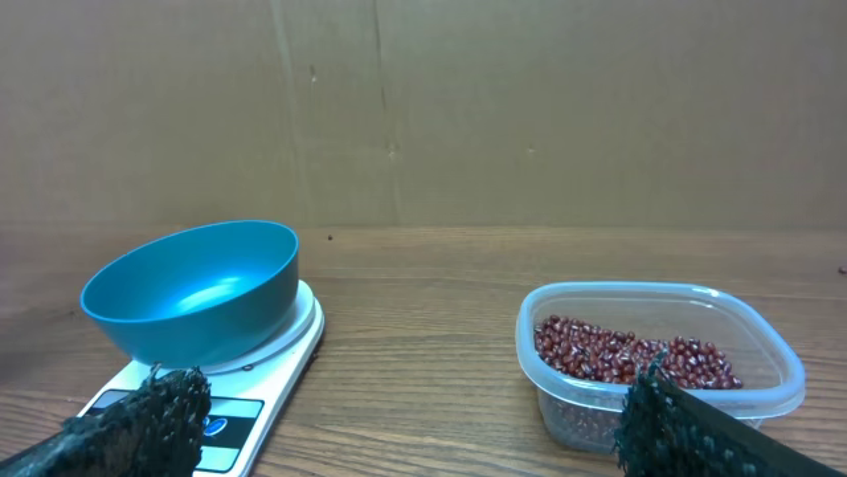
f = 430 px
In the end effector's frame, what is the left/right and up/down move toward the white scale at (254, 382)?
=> 13.2 centimeters to the left and 17.4 centimeters down.
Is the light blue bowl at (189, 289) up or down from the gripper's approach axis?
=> Down.
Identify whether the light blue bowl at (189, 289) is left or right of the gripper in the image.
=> Left.
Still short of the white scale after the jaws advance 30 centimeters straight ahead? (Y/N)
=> N.
